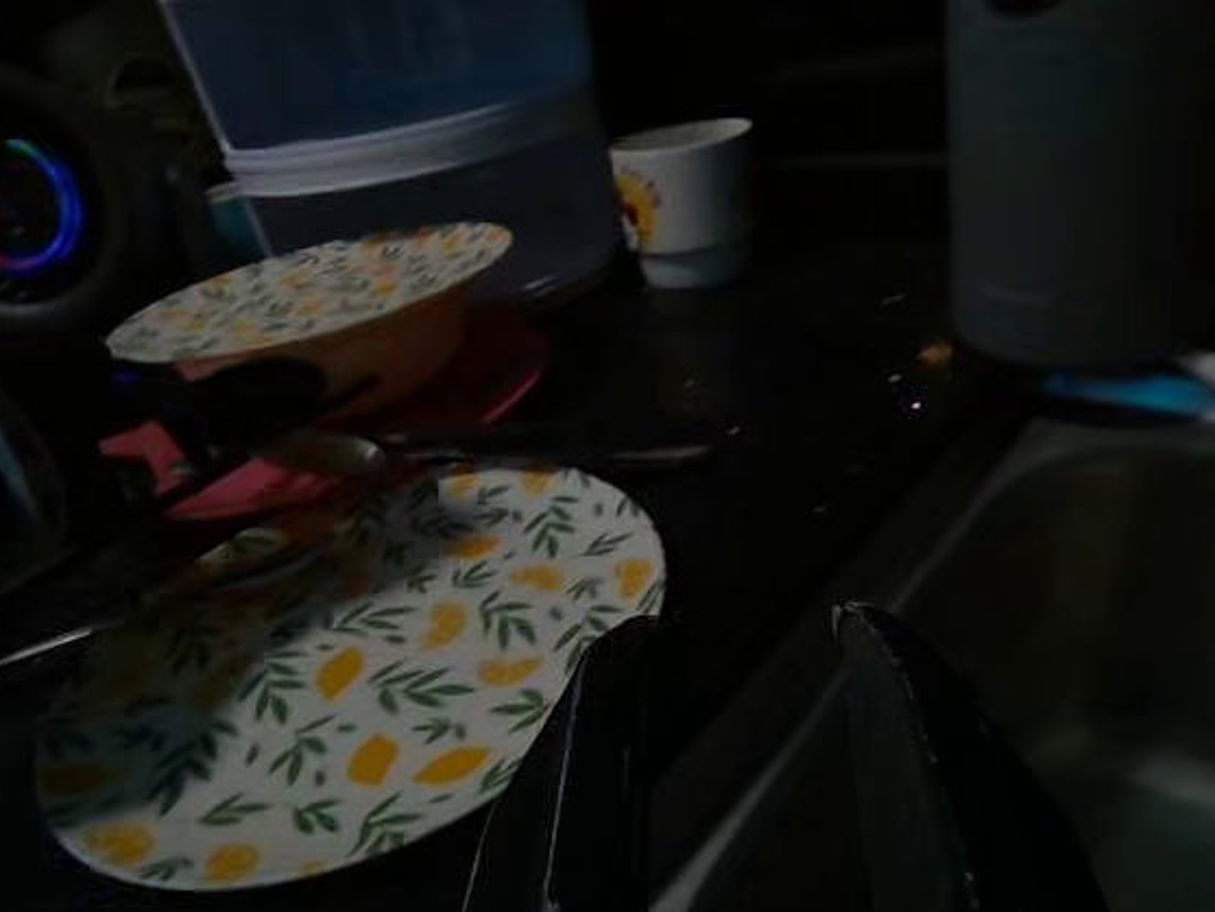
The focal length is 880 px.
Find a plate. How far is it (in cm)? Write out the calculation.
Pixel: (273, 732)
Opposite edges: (83, 861), (626, 499)
Size in the image = √((626 - 83)² + (861 - 499)²) = 653 px
True size ≈ 19.1 cm
Depth = focal length · true size / size in the image = 880 · 19.1 / 653 = 25.7 cm
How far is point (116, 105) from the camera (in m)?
0.67
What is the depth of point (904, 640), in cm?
9.7
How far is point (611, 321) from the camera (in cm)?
51.6
